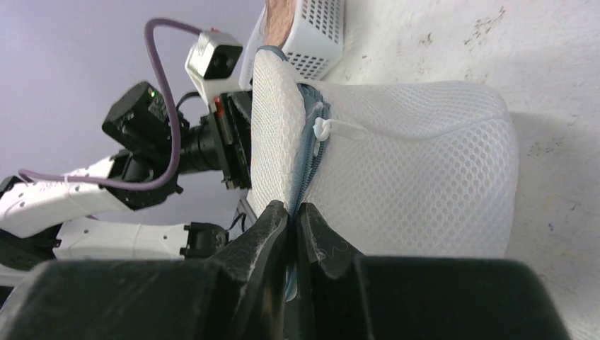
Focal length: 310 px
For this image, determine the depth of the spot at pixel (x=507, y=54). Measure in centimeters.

23.6

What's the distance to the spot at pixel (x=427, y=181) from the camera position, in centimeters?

14.5

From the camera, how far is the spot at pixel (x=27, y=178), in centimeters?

44.8

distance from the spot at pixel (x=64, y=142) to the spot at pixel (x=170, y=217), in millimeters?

299

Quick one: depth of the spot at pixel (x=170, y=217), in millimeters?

818

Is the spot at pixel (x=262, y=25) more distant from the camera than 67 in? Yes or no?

no

